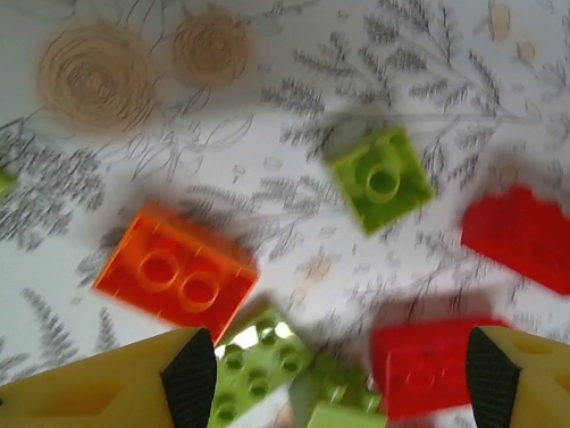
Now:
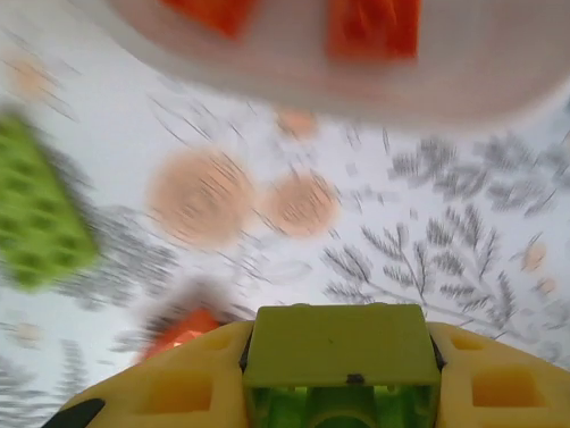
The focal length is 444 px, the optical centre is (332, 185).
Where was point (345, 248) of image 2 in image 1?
[284, 80]
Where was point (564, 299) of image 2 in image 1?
[553, 59]
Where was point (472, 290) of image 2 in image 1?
[446, 82]
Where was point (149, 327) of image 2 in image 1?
[102, 244]
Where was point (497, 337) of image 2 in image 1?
[495, 130]
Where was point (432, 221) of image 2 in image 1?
[368, 19]
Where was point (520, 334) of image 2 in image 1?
[518, 116]
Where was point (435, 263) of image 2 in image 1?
[391, 65]
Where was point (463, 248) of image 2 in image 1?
[416, 37]
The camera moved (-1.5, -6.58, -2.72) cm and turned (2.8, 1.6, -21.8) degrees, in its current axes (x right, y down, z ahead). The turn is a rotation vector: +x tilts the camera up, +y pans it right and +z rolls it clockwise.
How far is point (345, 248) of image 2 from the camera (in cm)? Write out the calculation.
Match in image 1: (284, 80)
Lens distortion: small
Without the rotation = (284, 80) rotated by (-2.8, -1.6, 21.8) degrees = (310, 89)
Shift in y = 89 - 248 = -159 px
Pixels from centre = 89 - 185 = -96 px
Depth = (focal length * move down - pixels from centre * move ahead) / shift = (444 * (-6.58) - (-96) * (-2.72)) / (-159) = (-2921.52 - 261.12) / (-159) = -3182.64 / (-159) = 20.0 cm
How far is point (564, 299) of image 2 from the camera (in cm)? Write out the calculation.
Match in image 1: (553, 59)
Lens distortion: small
Without the rotation = (553, 59) rotated by (-2.8, -1.6, 21.8) degrees = (562, 170)
Shift in y = 170 - 299 = -129 px
Pixels from centre = 170 - 185 = -15 px
Depth = (focal length * move down - pixels from centre * move ahead) / shift = (444 * (-6.58) - (-15) * (-2.72)) / (-129) = (-2921.52 - 40.8) / (-129) = -2962.32 / (-129) = 23.0 cm
